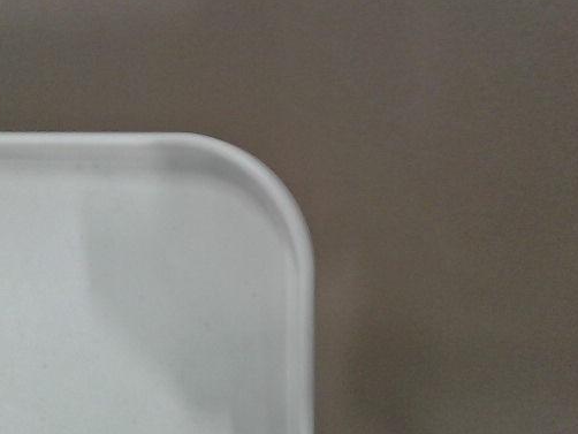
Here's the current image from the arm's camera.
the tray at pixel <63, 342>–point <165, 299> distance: 41 mm.
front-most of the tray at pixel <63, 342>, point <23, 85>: The tray at pixel <63, 342>.
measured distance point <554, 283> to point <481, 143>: 59 mm.
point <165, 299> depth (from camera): 194 mm.
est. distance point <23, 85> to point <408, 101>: 190 mm.
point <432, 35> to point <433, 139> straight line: 39 mm.
